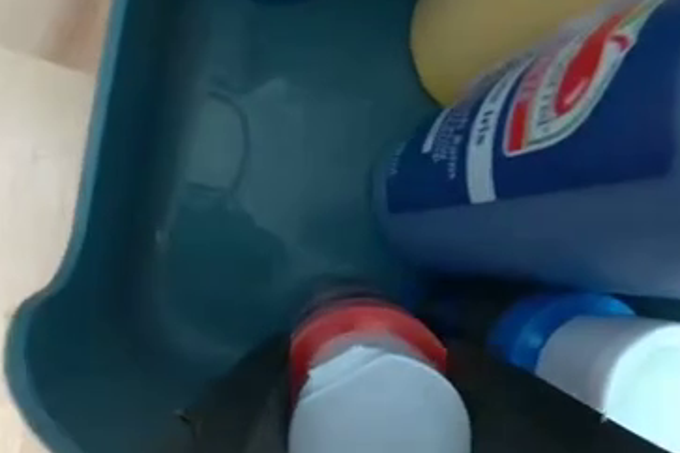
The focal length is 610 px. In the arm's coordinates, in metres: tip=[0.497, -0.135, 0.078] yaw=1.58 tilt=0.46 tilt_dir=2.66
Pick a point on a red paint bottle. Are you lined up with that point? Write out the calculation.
Red paint bottle: pixel (373, 418)
Going straight down, the gripper lands at: (380, 401)
Offset right in the picture ≈ -0.009 m
Offset up in the picture ≈ 0.000 m
Picture right, in the arm's axes = (cos(yaw), sin(yaw)) = (cos(1.58), sin(1.58)) = (-0.009, 1.000)
Picture up, in the arm's axes = (-sin(yaw), cos(yaw)) = (-1.000, -0.009)
Move = offset right * picture right + offset up * picture up = -0.009 * (-0.009, 1.000) + 0.000 * (-1.000, -0.009) = (0.000, -0.009) m
New position = tip + move = (0.497, -0.135) + (0.000, -0.009) = (0.497, -0.144) m
Distance to move = sqrt(0.000^2 + (-0.009)^2) = 0.009 m
Lined up (within 0.02 m)? 0.009 < 0.02, so yes
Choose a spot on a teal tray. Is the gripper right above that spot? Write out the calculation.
Teal tray: pixel (130, 240)
Going straight down, the gripper lands at: (380, 401)
Offset right in the picture ≈ -0.049 m
Offset up in the picture ≈ 0.036 m
Picture right, in the arm's axes = (cos(yaw), sin(yaw)) = (cos(1.58), sin(1.58)) = (-0.009, 1.000)
Picture up, in the arm's axes = (-sin(yaw), cos(yaw)) = (-1.000, -0.009)
Move = offset right * picture right + offset up * picture up = -0.049 * (-0.009, 1.000) + 0.036 * (-1.000, -0.009) = (-0.036, -0.049) m
New position = tip + move = (0.497, -0.135) + (-0.036, -0.049) = (0.461, -0.184) m
Distance to move = sqrt((-0.036)^2 + (-0.049)^2) = 0.061 m
Lined up (within 0.02 m)? 0.061 >= 0.02, so no
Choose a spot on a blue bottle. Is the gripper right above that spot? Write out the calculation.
Blue bottle: pixel (626, 362)
Going straight down, the gripper lands at: (380, 401)
Offset right in the picture ≈ 0.032 m
Offset up in the picture ≈ 0.008 m
Picture right, in the arm's axes = (cos(yaw), sin(yaw)) = (cos(1.58), sin(1.58)) = (-0.009, 1.000)
Picture up, in the arm's axes = (-sin(yaw), cos(yaw)) = (-1.000, -0.009)
Move = offset right * picture right + offset up * picture up = 0.032 * (-0.009, 1.000) + 0.008 * (-1.000, -0.009) = (-0.008, 0.032) m
New position = tip + move = (0.497, -0.135) + (-0.008, 0.032) = (0.489, -0.103) m
Distance to move = sqrt((-0.008)^2 + 0.032^2) = 0.033 m
Lined up (within 0.02 m)? 0.033 >= 0.02, so no
